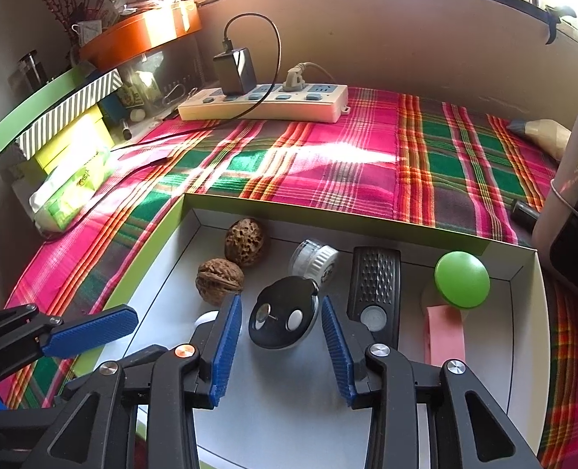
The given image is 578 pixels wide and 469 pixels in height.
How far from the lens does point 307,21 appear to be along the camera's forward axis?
351mm

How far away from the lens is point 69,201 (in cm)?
23.5

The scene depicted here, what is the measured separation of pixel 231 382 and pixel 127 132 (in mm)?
455

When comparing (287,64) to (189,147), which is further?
(287,64)

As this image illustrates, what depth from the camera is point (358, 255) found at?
0.448 feet

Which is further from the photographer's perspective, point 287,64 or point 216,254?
point 287,64

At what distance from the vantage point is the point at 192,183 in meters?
0.24

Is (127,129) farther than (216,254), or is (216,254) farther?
(127,129)

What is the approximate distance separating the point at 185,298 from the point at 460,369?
6.15 inches

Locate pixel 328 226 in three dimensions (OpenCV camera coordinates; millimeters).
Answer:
(23, -5, 152)

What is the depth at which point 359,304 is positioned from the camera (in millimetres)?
119

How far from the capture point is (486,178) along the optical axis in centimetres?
19.7

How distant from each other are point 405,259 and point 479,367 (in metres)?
0.08

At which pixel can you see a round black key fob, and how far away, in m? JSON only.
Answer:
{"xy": [283, 318], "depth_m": 0.120}

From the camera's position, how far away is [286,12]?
0.35 meters

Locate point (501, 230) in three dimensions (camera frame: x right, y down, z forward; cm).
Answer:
(16.5, -0.3, 15.4)

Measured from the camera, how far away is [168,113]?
1.370 feet

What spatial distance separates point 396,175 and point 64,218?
36.4cm
